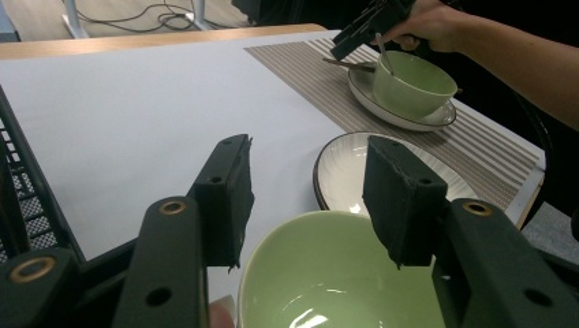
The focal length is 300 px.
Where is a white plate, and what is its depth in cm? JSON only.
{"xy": [340, 163], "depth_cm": 32.0}
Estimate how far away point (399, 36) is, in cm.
44.1
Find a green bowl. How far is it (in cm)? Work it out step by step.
Location: (413, 92)
Opposite edges: (375, 71), (445, 102)
Apparent span = sqrt((445 - 375)^2 + (102 - 71)^2) = 77 px
Actual span ≈ 10.5 cm
Depth = focal length * actual span / apparent span = 300 * 10.5 / 77 = 40.9 cm
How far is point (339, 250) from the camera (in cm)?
18.4
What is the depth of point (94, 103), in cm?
32.4
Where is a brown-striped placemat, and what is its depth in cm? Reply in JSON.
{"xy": [485, 156], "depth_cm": 45.1}
